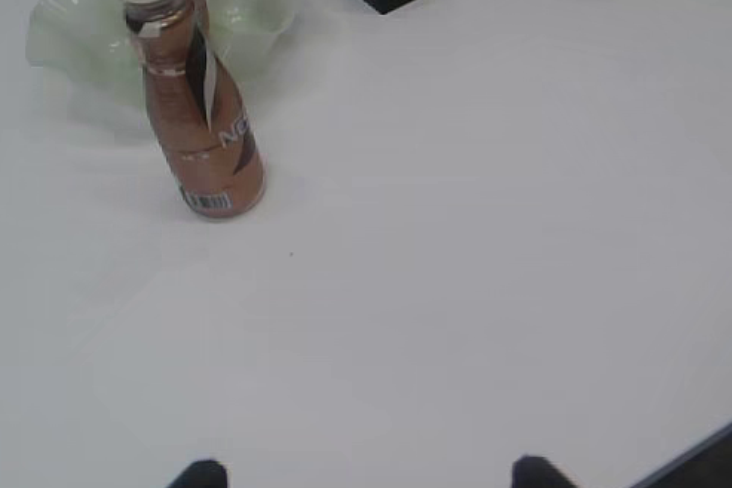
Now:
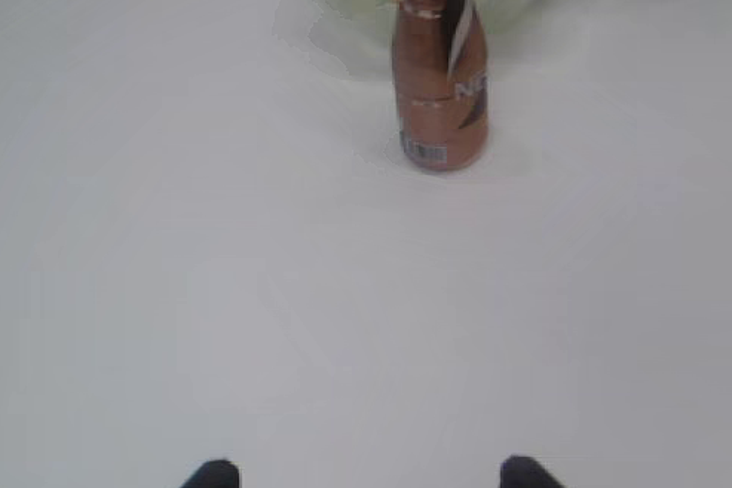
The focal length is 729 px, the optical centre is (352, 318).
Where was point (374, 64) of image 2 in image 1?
[137, 128]
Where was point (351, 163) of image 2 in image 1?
[137, 228]
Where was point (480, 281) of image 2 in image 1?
[290, 312]
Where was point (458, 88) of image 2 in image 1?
[222, 136]
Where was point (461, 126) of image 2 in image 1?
[235, 171]
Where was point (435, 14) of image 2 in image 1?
[179, 70]
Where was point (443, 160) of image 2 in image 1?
[227, 207]
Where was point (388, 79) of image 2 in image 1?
[152, 139]
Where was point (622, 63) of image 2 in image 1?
[370, 85]
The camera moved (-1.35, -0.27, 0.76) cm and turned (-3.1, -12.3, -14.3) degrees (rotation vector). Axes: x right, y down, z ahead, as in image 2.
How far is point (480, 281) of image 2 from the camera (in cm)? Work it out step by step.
Match in image 1: (290, 312)
Lens distortion: small
With the camera's turn undone = (290, 312) rotated by (3.1, 12.3, 14.3) degrees = (454, 277)
Parallax in x = 454 - 480 = -26 px
Pixels from centre = 454 - 352 = 102 px
Depth = (focal length × move right - pixels from centre × move ahead) / parallax = (729 × (-1.35) - 102 × 0.76) / (-26) = (-984.15 - 77.52) / (-26) = -1061.67 / (-26) = 40.8 cm
